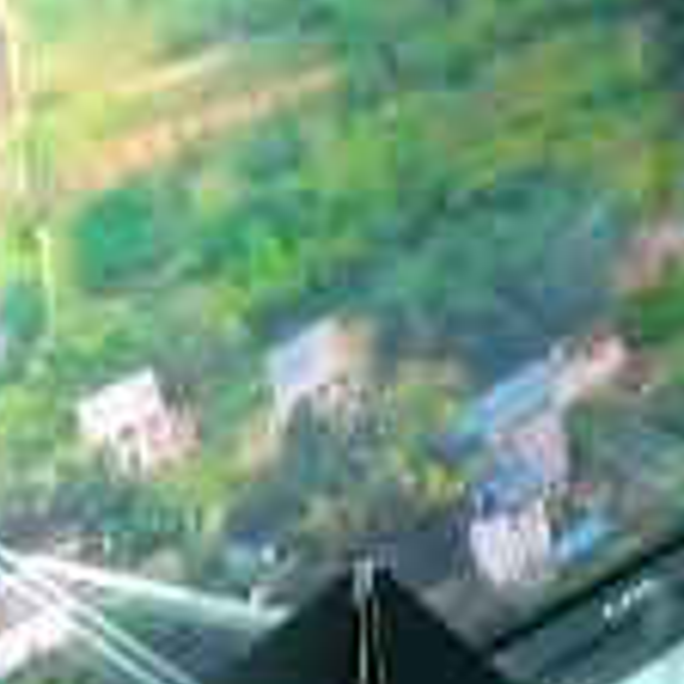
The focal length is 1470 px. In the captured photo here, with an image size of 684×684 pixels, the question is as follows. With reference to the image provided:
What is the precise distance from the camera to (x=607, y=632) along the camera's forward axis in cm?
49.8

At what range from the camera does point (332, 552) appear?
0.424 meters

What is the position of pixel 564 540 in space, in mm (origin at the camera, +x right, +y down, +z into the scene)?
(73, 65, 479)

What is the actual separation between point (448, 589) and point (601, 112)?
0.154 m

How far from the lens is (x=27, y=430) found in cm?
36.1

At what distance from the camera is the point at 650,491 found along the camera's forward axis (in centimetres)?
50.0

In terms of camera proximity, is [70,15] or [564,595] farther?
[564,595]

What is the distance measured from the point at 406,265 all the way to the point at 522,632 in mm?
136

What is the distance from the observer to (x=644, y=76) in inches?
18.11

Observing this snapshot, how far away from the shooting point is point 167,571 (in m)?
0.393

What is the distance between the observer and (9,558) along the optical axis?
36.6 cm

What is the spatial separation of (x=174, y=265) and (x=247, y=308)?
0.084 feet

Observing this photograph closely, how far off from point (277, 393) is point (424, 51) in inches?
4.04

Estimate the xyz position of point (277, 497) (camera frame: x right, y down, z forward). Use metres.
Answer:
(-0.018, 0.044, 0.409)

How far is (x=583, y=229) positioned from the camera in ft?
1.500

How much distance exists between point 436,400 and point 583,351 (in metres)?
0.060

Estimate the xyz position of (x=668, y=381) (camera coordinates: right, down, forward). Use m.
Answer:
(0.110, 0.013, 0.495)

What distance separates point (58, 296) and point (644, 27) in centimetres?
20.8

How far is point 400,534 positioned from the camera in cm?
43.7
